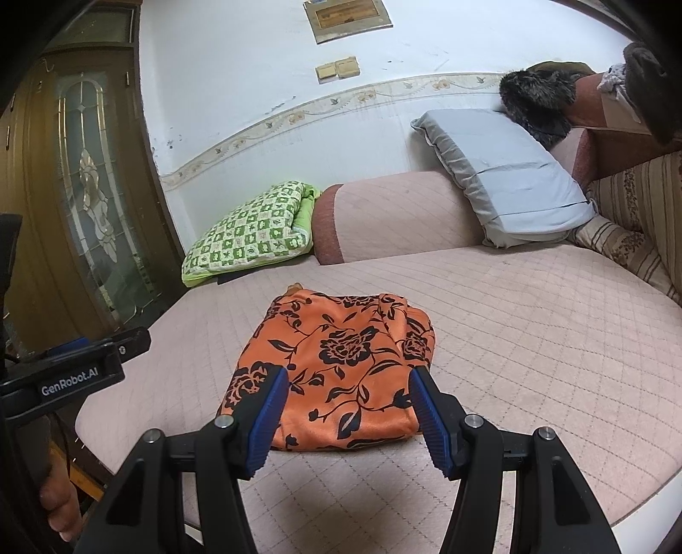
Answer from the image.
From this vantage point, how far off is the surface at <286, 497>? 7.6 inches
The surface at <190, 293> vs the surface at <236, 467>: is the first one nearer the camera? Nope
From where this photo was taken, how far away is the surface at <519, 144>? 21.8 inches
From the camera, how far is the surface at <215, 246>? 32.0 inches
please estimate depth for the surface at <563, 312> 13.1 inches
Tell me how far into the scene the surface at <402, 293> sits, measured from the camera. 21.0 inches
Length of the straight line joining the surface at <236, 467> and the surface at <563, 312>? 19.3 inches
